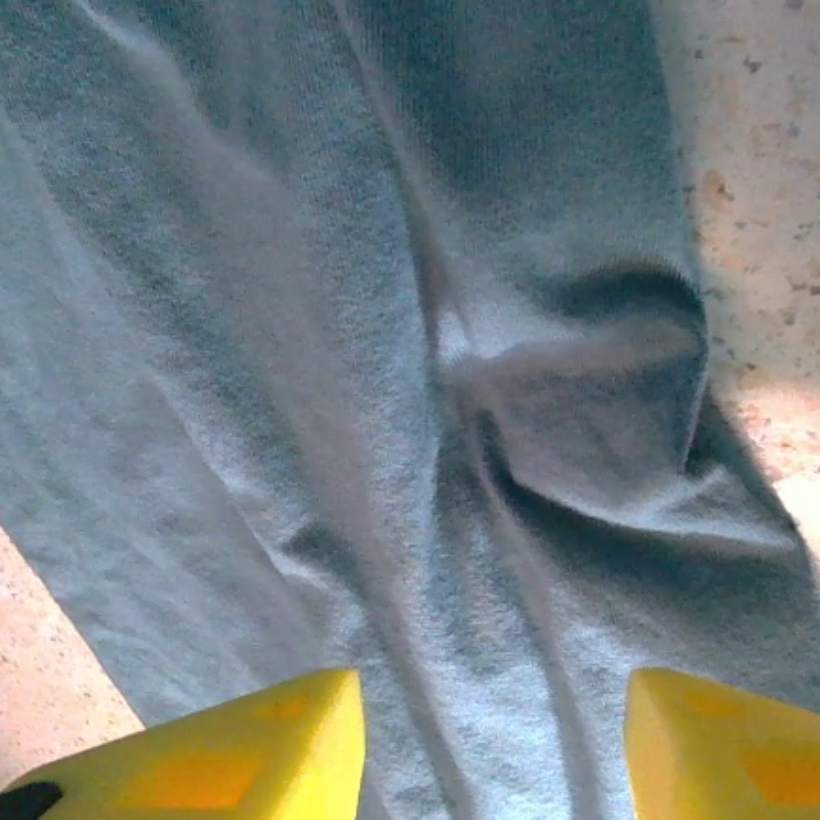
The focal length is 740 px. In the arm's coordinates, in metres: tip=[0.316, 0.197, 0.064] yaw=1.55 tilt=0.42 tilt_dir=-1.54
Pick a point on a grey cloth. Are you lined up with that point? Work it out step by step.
Grey cloth: pixel (287, 295)
Where the gripper would land: (607, 497)
Gap right in the image ≈ -0.066 m
Gap up in the image ≈ 0.031 m
Image right, in the arm's axes = (cos(yaw), sin(yaw)) = (cos(1.55), sin(1.55)) = (0.021, 1.000)
Image up, in the arm's axes = (-sin(yaw), cos(yaw)) = (-1.000, 0.021)
Move = gap right × image right + gap up × image up = -0.066 × (0.021, 1.000) + 0.031 × (-1.000, 0.021) = (-0.032, -0.065) m
Target = tip + move = (0.316, 0.197) + (-0.032, -0.065) = (0.284, 0.132) m
Distance to move = √((-0.032)² + (-0.065)²) = 0.072 m
Lined up (within 0.02 m)? 0.072 ≥ 0.02, so no
